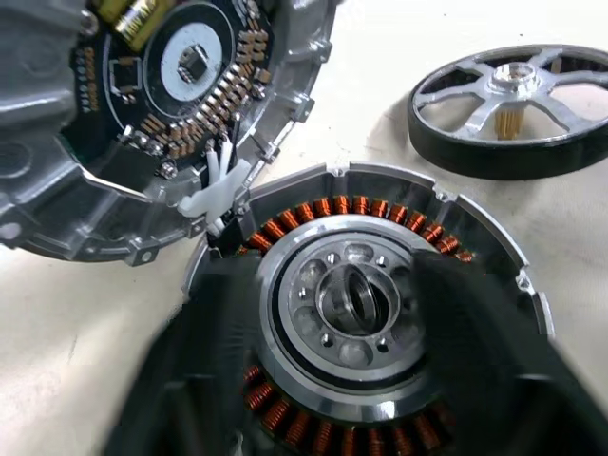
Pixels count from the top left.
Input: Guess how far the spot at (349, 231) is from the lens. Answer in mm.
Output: 116 mm
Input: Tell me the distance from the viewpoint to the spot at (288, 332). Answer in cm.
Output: 9.7 cm
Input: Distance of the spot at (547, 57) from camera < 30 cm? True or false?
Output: true
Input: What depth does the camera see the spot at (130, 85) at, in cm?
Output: 7.0 cm
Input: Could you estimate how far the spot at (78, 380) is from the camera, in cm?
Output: 11.4 cm
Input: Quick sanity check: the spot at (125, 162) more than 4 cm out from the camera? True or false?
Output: true
